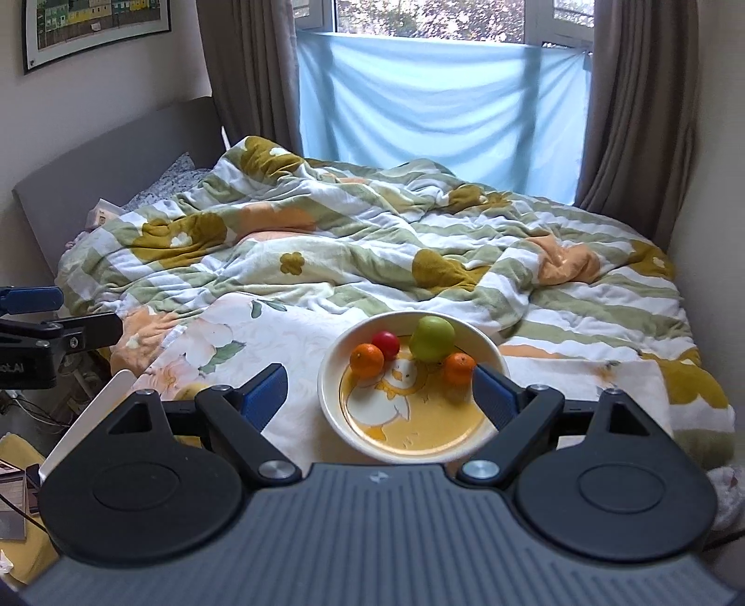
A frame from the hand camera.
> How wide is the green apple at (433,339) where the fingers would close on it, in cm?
4.8 centimetres.
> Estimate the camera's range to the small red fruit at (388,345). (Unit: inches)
14.9 inches.
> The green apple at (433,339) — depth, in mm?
361 millimetres.
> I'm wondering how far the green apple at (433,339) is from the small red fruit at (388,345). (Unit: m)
0.051 metres.
